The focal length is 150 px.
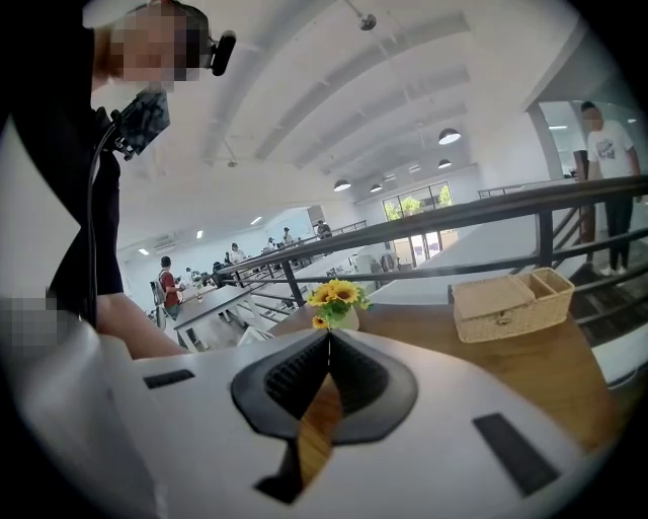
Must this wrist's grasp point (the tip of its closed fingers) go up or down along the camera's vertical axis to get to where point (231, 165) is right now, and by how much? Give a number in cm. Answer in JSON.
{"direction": "up", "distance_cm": 192.0}

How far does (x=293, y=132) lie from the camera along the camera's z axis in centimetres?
343.8

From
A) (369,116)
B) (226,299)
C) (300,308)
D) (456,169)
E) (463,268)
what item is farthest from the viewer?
(456,169)

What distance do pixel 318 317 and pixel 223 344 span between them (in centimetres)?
249.6

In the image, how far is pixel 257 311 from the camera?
1.54m

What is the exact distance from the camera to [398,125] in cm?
366.2

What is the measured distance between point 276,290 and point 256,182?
10.817 ft

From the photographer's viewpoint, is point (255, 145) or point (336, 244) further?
point (255, 145)

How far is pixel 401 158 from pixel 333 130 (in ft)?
10.24

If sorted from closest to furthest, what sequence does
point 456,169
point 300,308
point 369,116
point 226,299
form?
point 300,308 < point 226,299 < point 369,116 < point 456,169

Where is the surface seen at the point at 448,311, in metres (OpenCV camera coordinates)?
(0.373, 0.171, 0.394)

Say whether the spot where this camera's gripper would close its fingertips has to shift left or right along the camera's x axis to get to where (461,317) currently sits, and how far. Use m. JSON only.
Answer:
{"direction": "right", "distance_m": 0.308}

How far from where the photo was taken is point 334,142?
4.18 metres

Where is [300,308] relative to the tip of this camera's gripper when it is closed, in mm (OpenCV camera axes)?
(-143, 220, 671)

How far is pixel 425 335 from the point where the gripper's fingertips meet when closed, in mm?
399

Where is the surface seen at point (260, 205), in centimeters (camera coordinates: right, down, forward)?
(-206.9, -157.3, 431.4)

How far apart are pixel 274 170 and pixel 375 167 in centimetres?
421.3

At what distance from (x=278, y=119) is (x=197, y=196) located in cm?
273.2

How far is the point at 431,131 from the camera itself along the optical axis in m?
3.65

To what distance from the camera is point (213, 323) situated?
2.81 meters

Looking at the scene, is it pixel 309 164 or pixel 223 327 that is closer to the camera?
pixel 223 327

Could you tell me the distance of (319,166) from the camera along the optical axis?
564.1 cm

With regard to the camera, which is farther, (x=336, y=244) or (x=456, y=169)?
(x=456, y=169)

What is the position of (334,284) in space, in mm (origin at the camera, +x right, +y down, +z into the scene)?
(19, 88, 486)

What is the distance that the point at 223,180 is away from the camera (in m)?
3.46

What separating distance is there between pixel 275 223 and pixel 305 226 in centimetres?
118.6

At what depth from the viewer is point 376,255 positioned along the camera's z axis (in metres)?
8.78
